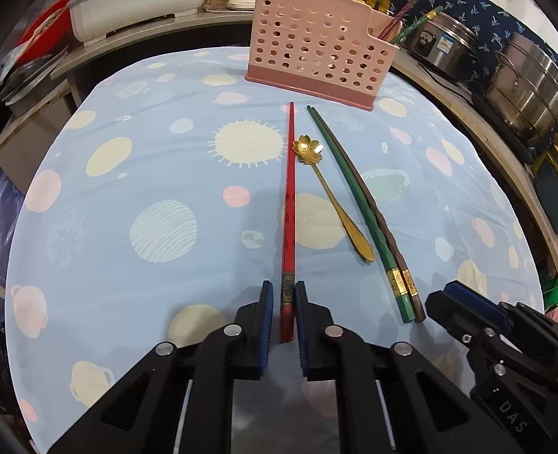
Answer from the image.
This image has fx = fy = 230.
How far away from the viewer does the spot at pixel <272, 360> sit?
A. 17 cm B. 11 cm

B

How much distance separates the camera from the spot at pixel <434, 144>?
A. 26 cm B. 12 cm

A

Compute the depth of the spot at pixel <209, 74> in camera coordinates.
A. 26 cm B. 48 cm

A

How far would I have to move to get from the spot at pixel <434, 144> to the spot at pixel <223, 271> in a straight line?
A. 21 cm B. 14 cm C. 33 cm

C

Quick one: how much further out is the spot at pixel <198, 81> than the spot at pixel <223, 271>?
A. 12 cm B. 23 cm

A

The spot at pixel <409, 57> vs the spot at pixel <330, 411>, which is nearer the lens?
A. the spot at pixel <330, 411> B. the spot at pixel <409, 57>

A

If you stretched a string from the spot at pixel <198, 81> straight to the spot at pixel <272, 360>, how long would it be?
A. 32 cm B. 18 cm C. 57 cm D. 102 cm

A

